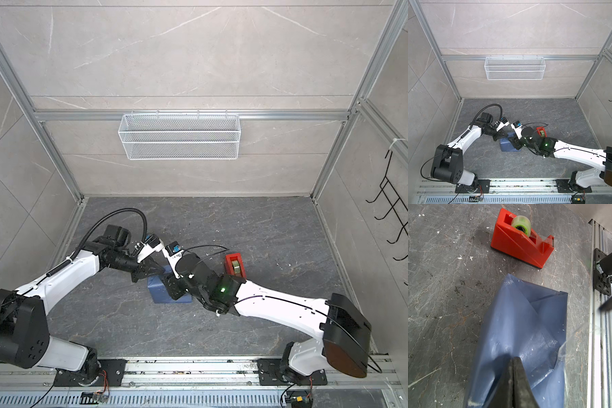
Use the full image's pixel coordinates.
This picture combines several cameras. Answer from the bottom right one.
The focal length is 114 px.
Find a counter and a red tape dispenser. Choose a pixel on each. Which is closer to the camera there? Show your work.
Counter: at (421, 292), depth ≈ 20.3 cm
Red tape dispenser: at (519, 246), depth ≈ 27.4 cm
Comparison: 20.3 < 27.4
Answer: counter
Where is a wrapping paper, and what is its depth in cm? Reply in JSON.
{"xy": [519, 317], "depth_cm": 10.2}
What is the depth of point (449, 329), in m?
0.20
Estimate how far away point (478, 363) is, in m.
0.08
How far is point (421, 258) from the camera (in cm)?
22.3
